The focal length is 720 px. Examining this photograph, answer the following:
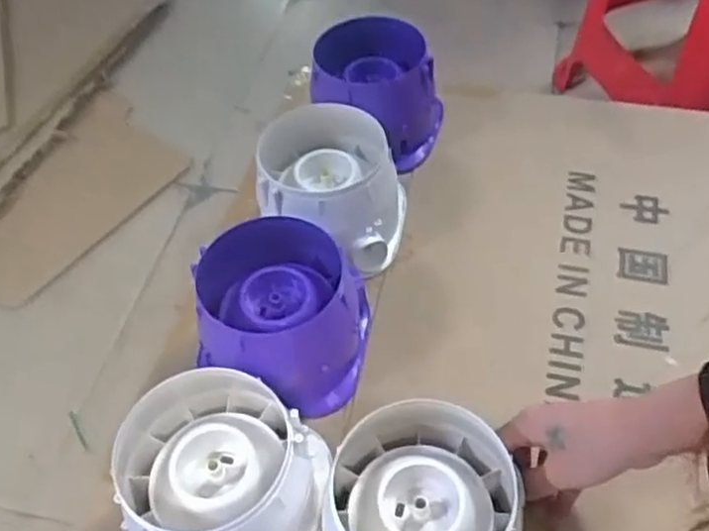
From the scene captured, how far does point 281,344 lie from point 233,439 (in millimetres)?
74

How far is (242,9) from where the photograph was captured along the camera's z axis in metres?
1.481

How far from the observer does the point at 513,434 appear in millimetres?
495

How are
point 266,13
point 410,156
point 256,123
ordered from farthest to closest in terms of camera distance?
point 266,13 > point 256,123 > point 410,156

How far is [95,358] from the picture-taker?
0.936 metres

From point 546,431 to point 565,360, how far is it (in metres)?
0.146

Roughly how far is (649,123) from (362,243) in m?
0.366

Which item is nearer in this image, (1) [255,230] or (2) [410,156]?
(1) [255,230]

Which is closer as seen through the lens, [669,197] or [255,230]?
[255,230]

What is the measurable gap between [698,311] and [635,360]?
76 mm

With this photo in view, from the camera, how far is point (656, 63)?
1288mm

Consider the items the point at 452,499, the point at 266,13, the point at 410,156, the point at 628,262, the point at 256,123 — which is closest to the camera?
the point at 452,499

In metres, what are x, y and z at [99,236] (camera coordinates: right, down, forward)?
(-0.378, -0.043, 1.076)

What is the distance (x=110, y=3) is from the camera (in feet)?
5.116

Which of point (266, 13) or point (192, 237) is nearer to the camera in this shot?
point (192, 237)

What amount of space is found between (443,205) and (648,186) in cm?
21.0

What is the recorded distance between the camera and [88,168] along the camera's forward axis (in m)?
1.142

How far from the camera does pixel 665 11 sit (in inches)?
48.92

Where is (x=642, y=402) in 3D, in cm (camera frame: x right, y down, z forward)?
(17.3, 8.3, 43.0)

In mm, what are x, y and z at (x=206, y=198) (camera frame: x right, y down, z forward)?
(-228, -103, 1115)

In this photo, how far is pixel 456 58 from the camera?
1430 millimetres

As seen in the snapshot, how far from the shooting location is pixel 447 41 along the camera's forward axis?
1486mm

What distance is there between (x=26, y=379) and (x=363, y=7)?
3.315 ft
